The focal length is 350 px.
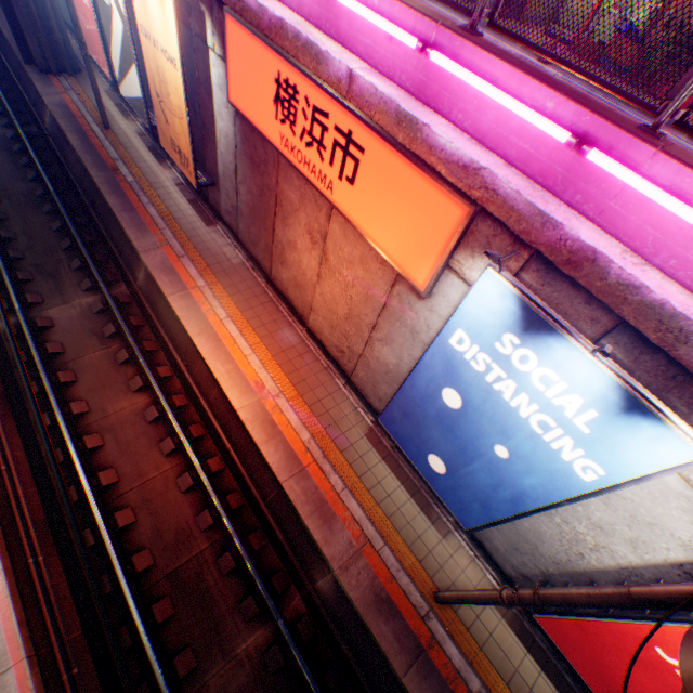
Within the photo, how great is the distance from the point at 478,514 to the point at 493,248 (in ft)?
14.6

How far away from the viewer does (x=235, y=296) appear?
10.2 meters

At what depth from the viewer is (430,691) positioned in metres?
6.09

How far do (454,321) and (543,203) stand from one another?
1671mm

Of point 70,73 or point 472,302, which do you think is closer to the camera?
point 472,302

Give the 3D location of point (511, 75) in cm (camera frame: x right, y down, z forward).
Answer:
(187, -307, 392)

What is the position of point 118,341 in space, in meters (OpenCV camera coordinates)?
(-6.49, -0.14, 9.87)

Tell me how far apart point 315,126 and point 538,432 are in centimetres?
601

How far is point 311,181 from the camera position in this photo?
22.3 feet

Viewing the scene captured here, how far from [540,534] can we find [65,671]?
27.0 feet

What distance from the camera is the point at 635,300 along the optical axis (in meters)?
3.41

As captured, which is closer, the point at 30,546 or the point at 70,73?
the point at 30,546

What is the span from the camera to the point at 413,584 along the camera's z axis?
22.8ft

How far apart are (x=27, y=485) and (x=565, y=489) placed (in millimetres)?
10037

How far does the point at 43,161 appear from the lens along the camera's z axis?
1331 cm

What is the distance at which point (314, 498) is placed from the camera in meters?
7.48

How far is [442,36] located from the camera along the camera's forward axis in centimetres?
432

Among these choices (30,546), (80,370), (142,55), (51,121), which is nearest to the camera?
(30,546)

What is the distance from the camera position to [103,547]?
7184 mm

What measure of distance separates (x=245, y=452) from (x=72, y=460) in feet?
12.6

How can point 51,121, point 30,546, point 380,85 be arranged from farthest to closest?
point 51,121 > point 30,546 > point 380,85

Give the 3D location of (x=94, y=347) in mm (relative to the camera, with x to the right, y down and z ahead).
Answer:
(-6987, 15, 9617)

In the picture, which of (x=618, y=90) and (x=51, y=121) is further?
(x=51, y=121)
